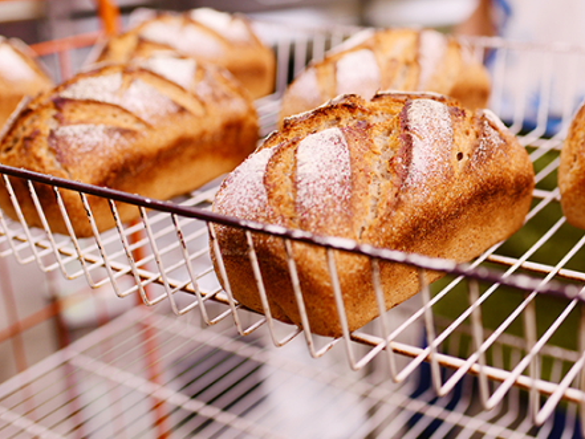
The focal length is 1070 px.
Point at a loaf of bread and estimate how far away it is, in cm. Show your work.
Position in the image: (370, 199)
Edges: (214, 255), (521, 146)
Span in the image = sqrt((521 - 214)**2 + (255 - 146)**2) = 326 px
Physical span ~ 21.0 cm
Depth = focal length * physical span / span in the image = 1070 * 21.0 / 326 = 68.9 cm
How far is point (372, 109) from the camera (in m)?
0.73
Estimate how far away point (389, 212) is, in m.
0.68
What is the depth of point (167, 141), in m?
0.80
